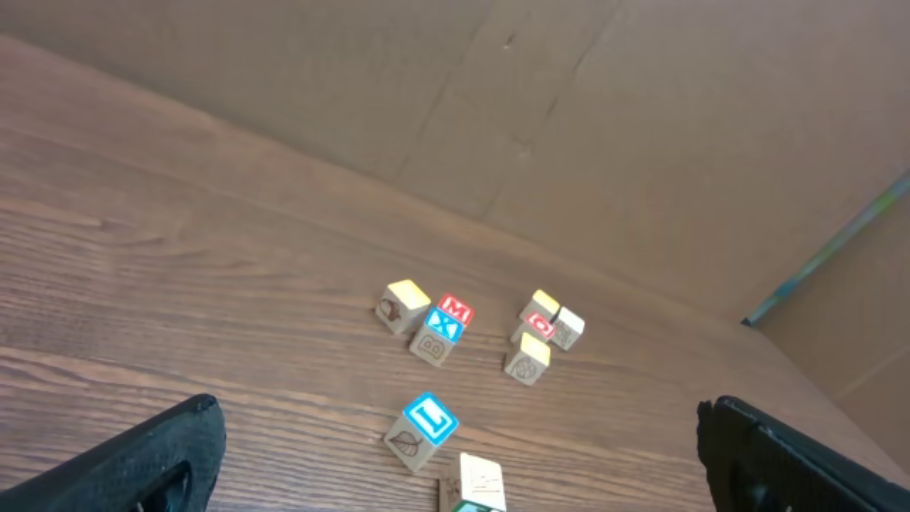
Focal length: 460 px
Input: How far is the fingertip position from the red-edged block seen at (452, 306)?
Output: I estimate 12.1 in.
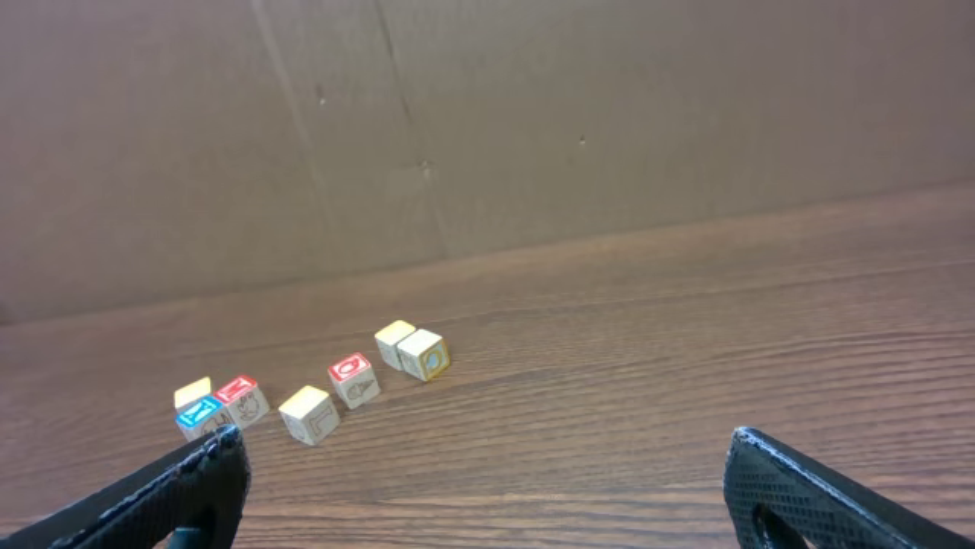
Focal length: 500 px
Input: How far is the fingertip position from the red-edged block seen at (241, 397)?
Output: I estimate 15.3 in.
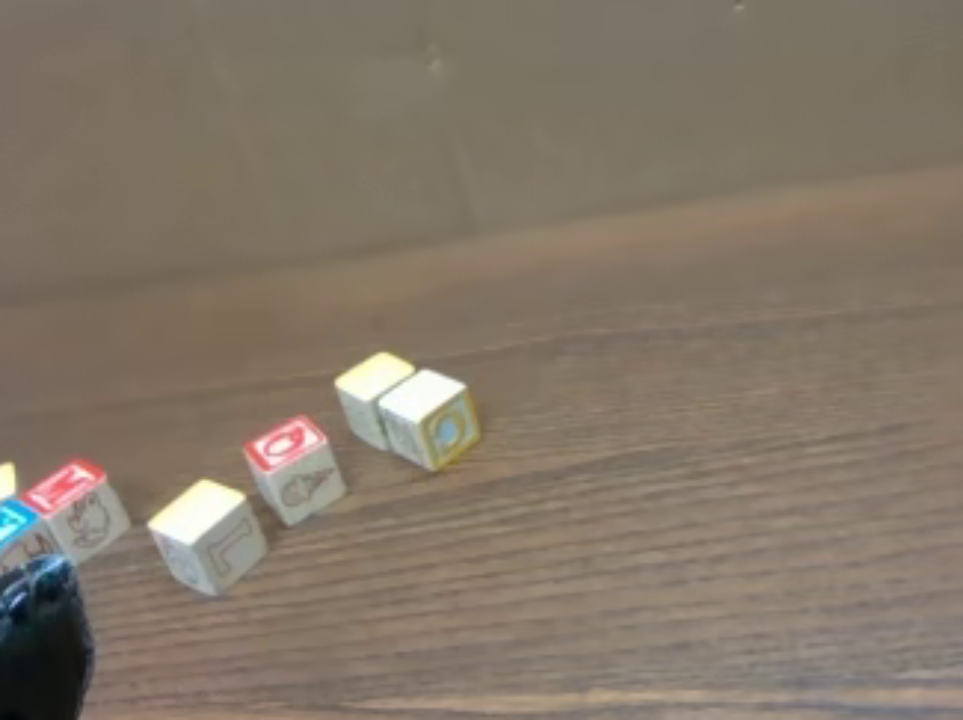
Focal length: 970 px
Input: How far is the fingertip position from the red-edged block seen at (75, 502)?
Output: I estimate 15.3 in.
